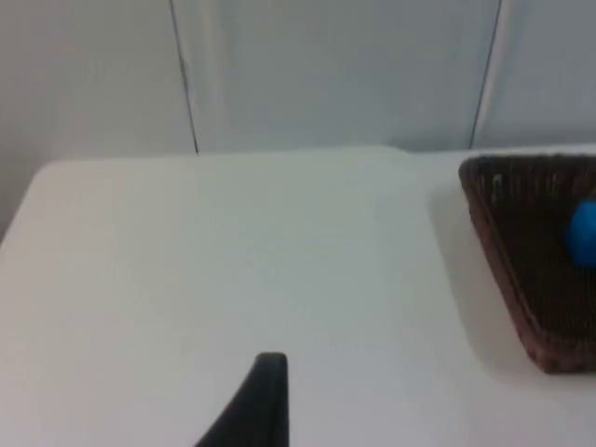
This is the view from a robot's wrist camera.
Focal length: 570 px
### Tell me the distance between the camera and the basket seen at x=531, y=262. Round it.
62 cm.

### Is the distance from the camera to the spot at pixel x=338, y=267 smaller than the distance from the camera to the spot at pixel x=178, y=408? Yes or no?
No.

### Which is farther out, the spot at pixel x=215, y=58 or the spot at pixel x=572, y=291?
The spot at pixel x=215, y=58.

### Camera-wise, the spot at pixel x=384, y=90 or the spot at pixel x=490, y=230, which is closer?
The spot at pixel x=490, y=230.

### depth from camera for the spot at pixel x=3, y=264
Round it.
63 cm.

### Distance, the spot at pixel x=490, y=230 to the basket seen at x=531, y=262? Round it.
9 cm.

